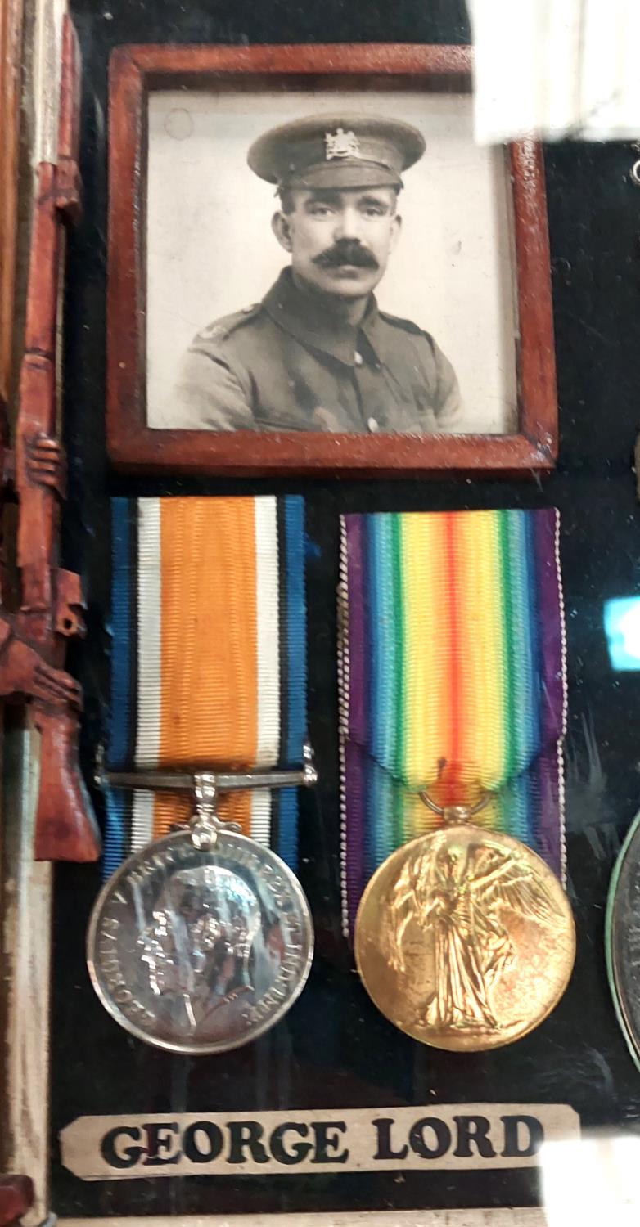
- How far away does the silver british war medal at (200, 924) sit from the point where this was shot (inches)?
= 10.5
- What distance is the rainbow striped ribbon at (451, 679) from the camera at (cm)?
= 27.7
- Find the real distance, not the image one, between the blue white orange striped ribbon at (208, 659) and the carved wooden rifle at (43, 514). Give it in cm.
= 3.6
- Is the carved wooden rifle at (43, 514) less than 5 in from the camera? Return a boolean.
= false
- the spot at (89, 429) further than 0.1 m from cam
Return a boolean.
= true
